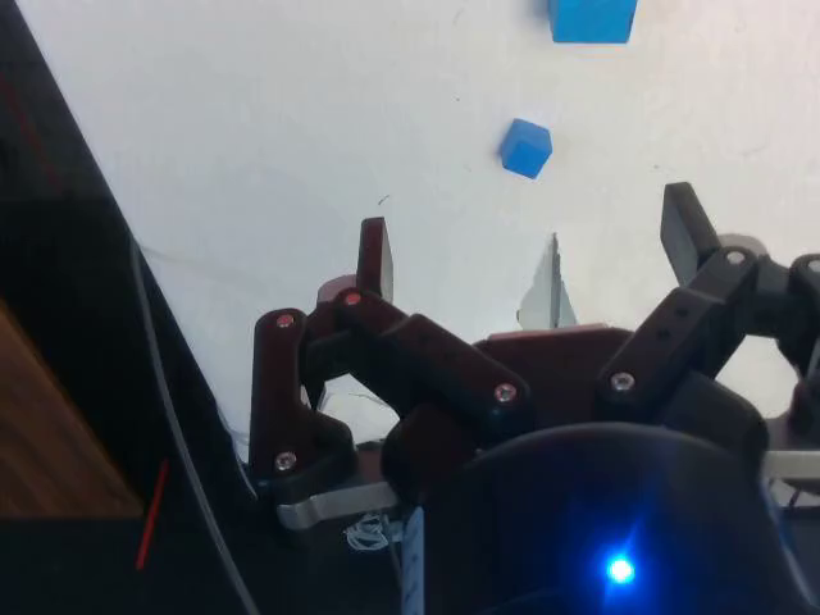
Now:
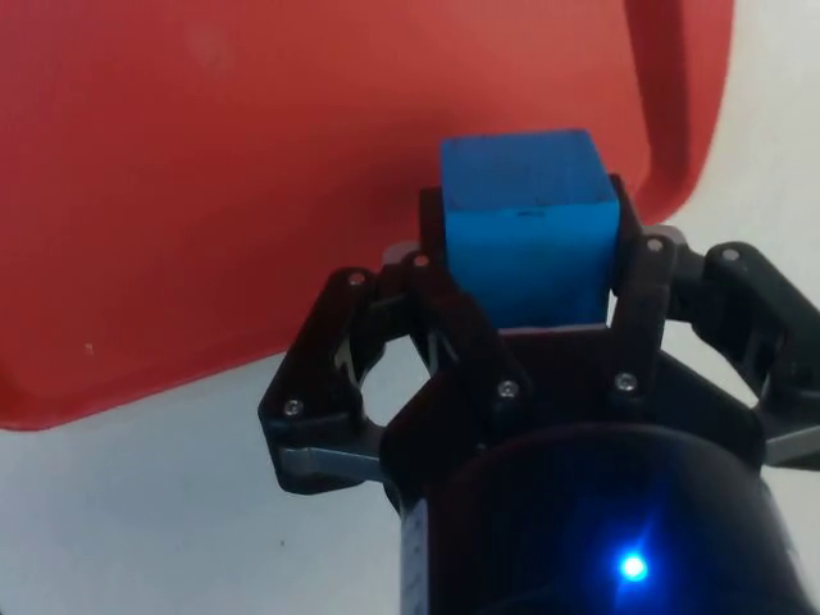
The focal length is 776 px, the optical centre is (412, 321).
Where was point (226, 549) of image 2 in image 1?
out of view
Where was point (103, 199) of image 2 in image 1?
out of view
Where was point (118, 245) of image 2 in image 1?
out of view
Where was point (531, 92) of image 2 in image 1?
out of view
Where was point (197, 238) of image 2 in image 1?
out of view
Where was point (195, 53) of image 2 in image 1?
out of view
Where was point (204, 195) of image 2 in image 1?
out of view
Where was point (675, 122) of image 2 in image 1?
out of view
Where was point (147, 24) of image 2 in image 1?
out of view
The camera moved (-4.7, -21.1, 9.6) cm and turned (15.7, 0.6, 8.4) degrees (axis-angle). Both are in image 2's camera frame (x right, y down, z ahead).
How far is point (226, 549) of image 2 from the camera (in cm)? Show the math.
Match in image 1: out of view, so can't triangulate
Depth ≈ 45.9 cm
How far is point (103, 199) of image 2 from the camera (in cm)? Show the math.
Match in image 1: out of view, so can't triangulate
Depth ≈ 34.0 cm
